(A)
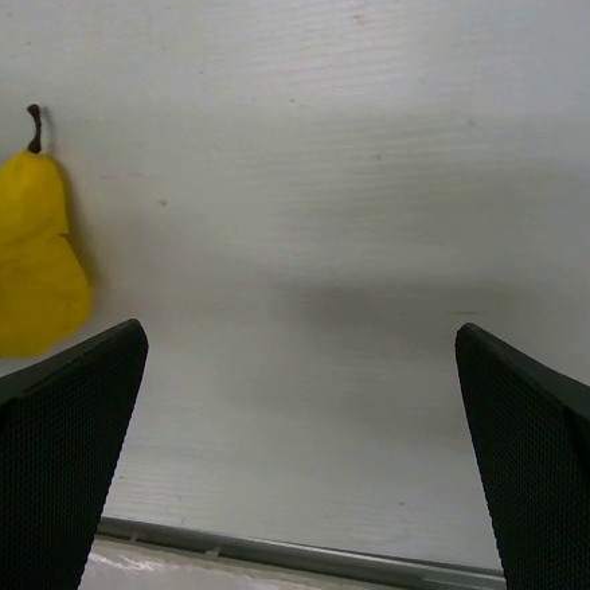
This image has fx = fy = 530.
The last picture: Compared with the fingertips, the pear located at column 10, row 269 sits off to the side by 12.4 centimetres to the left.
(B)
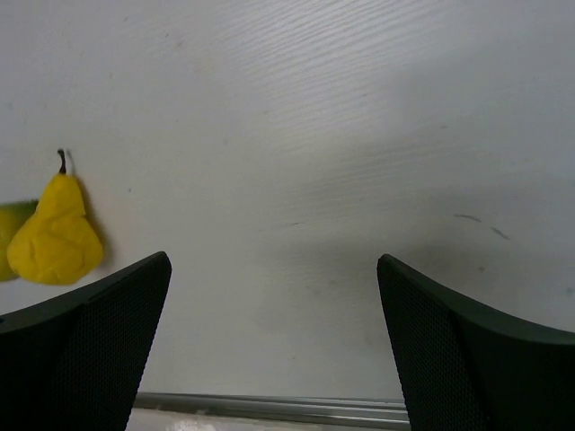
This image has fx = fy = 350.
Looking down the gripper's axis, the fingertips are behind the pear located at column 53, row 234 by 7.5 centimetres.
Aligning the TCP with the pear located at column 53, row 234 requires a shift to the left.
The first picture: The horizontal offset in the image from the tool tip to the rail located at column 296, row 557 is 0.9 centimetres to the left.
